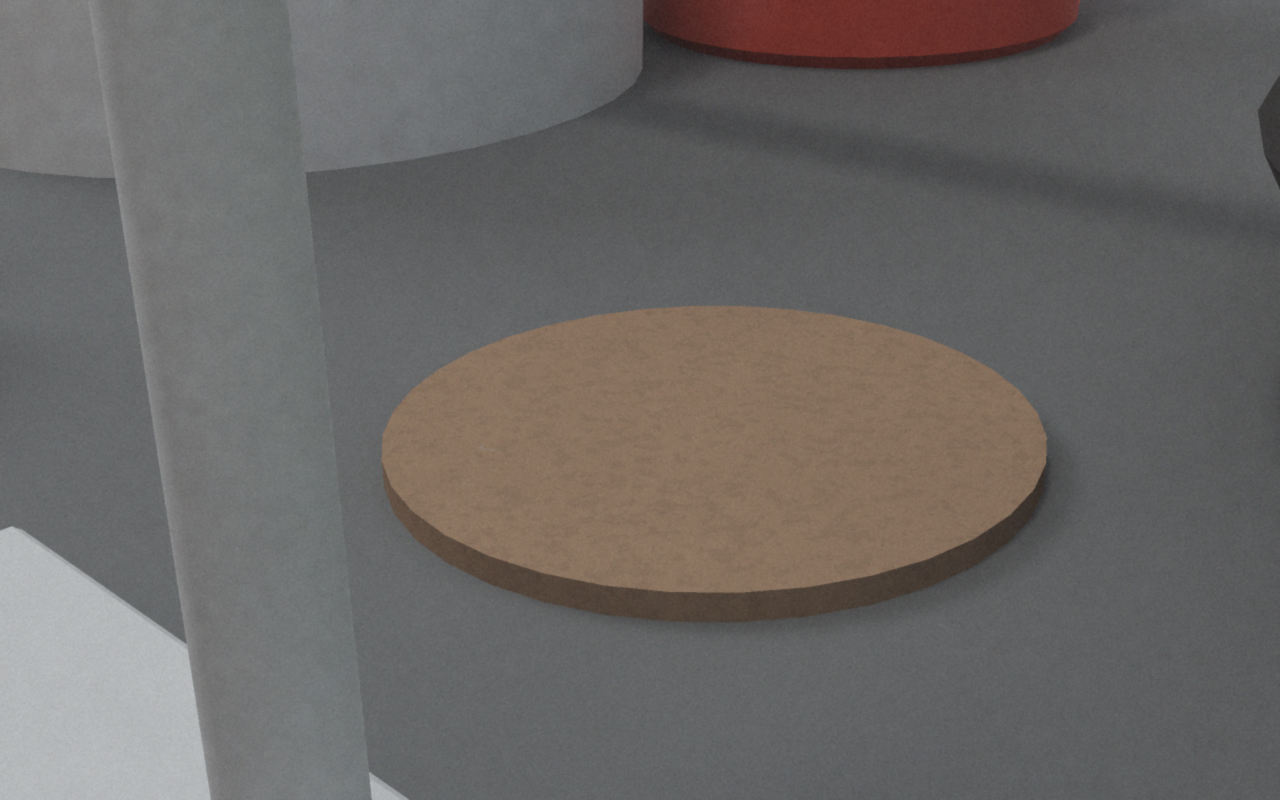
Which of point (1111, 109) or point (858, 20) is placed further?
point (858, 20)

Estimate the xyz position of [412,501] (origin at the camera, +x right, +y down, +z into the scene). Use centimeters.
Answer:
(-2.9, 1.3, 22.0)

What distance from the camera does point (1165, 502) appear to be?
0.733 feet

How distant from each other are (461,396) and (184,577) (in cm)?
12.8

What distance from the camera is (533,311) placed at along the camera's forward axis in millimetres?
291

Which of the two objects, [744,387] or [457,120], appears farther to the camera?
[457,120]

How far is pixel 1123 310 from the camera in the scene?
28.6 cm

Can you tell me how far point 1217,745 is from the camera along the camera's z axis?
6.89 inches

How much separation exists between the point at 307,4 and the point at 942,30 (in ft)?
0.56

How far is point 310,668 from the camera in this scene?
4.92 inches

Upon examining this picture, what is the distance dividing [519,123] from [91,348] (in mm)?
139

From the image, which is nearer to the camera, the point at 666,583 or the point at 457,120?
the point at 666,583

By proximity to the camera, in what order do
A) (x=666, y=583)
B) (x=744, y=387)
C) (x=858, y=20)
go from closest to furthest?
1. (x=666, y=583)
2. (x=744, y=387)
3. (x=858, y=20)

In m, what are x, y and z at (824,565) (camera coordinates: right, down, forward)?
(0.022, 0.020, 0.202)

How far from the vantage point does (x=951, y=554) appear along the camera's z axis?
20.6cm

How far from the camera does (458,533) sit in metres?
0.21

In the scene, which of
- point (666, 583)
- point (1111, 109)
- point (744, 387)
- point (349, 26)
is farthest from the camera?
point (1111, 109)

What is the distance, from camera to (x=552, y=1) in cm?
38.9

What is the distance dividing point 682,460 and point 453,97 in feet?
0.57

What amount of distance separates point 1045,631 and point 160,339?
0.385 ft

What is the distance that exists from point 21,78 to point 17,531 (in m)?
0.20

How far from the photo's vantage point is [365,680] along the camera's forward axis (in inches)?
7.46

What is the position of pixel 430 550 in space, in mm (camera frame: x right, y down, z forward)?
(-26, 19, 216)
